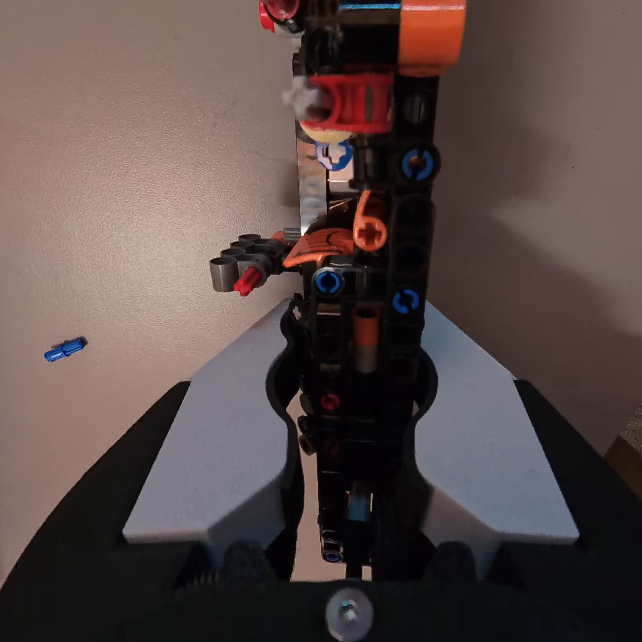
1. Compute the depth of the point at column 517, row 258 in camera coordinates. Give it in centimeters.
18.4 centimeters
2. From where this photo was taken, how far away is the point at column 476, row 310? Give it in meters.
0.195 meters
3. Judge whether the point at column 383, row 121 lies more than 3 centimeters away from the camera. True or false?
true
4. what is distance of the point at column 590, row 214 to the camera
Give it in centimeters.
17.7 centimeters
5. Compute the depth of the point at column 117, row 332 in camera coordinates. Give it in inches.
7.4 inches
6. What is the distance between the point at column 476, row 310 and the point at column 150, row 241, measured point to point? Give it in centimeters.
15.2 centimeters
